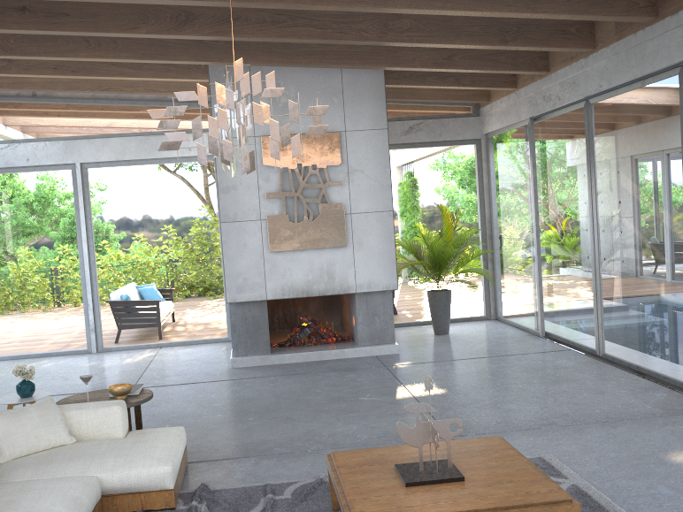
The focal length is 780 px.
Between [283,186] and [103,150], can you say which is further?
[103,150]

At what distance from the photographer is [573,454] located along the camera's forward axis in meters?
5.25

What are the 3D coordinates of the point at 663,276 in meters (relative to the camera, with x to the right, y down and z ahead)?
(2.87, 0.18, 7.04)

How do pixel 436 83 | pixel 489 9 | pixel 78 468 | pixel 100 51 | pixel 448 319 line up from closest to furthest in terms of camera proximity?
pixel 78 468 < pixel 489 9 < pixel 100 51 < pixel 436 83 < pixel 448 319

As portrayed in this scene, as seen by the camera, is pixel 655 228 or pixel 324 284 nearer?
pixel 655 228

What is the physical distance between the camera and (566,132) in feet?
29.2

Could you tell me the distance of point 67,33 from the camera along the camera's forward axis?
281 inches

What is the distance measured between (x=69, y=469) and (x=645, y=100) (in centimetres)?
570

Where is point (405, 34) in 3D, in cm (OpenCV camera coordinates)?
(61, -209, 745)

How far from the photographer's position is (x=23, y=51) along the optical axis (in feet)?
26.8

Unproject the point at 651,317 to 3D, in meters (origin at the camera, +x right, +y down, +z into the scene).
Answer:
(2.87, 0.57, 7.30)

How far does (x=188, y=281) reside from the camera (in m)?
11.2

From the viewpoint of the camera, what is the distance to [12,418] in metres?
5.00

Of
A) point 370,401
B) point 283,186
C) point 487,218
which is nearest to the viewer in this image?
point 370,401

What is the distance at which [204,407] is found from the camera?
731cm

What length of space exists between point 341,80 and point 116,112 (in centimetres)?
363

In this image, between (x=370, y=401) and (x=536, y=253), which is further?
(x=536, y=253)

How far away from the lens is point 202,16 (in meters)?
7.23

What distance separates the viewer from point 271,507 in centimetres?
459

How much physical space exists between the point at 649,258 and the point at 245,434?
13.1 feet

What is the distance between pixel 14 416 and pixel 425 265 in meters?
6.56

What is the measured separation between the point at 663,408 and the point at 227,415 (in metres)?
3.63

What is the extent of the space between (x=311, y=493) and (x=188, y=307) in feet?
22.2
